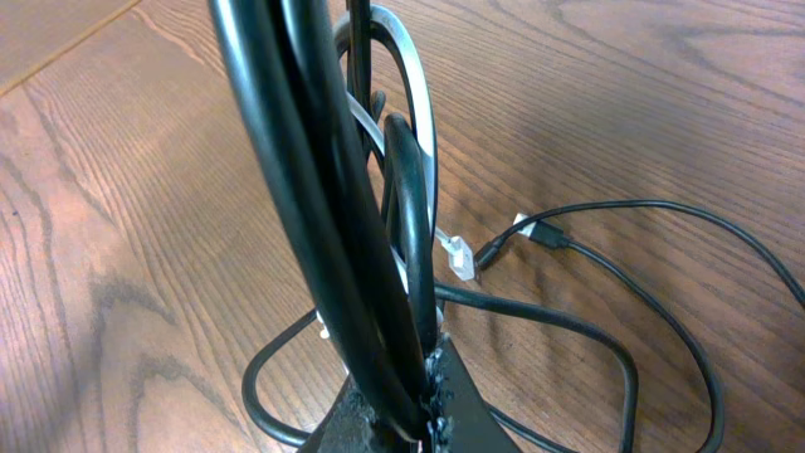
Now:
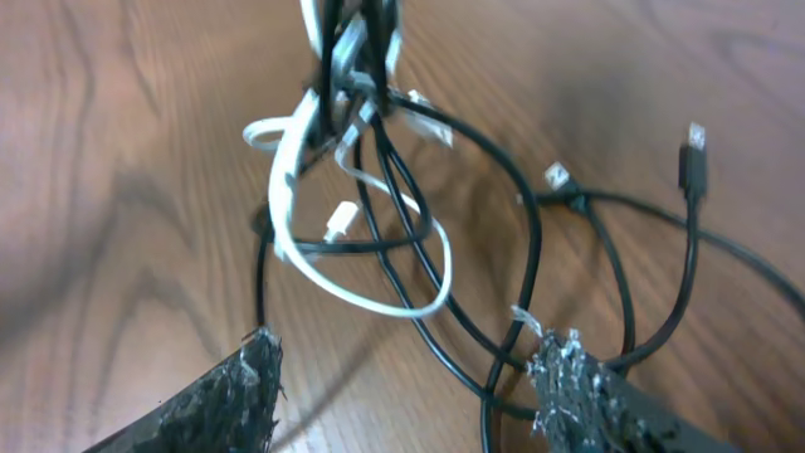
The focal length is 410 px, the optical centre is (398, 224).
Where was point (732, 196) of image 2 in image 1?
[590, 130]
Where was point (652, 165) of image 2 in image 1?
[524, 126]
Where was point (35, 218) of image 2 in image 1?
[34, 347]
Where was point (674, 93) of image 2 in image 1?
[529, 60]
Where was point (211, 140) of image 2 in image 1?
[165, 228]
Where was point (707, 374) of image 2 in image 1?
[599, 277]
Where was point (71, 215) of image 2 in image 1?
[64, 334]
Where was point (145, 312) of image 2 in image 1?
[152, 390]
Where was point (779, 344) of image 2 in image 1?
[646, 235]
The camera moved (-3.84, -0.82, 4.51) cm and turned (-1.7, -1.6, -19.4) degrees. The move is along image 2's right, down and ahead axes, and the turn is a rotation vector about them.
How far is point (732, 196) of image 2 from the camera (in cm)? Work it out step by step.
Same point in image 1: (590, 130)
Lens distortion: small
Without the rotation = (590, 130) rotated by (1.7, 1.6, 19.4) degrees = (628, 189)
Parallax in x = 628 − 732 = -104 px
Pixels from centre = 628 − 398 = 230 px
Depth = (focal length × move right − pixels from centre × move ahead) ÷ parallax = (410 × (-3.84) − 230 × 4.51) ÷ (-104) = (-1574.4 − 1037.3) ÷ (-104) = -2611.7 ÷ (-104) = 25.1 cm
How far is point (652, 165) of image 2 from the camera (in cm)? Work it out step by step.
Same point in image 1: (524, 126)
Lens distortion: small
Without the rotation = (524, 126) rotated by (1.7, 1.6, 19.4) degrees = (565, 163)
Parallax in x = 565 − 652 = -87 px
Pixels from centre = 565 − 398 = 167 px
Depth = (focal length × move right − pixels from centre × move ahead) ÷ parallax = (410 × (-3.84) − 167 × 4.51) ÷ (-87) = (-1574.4 − 753.17) ÷ (-87) = -2327.57 ÷ (-87) = 26.8 cm
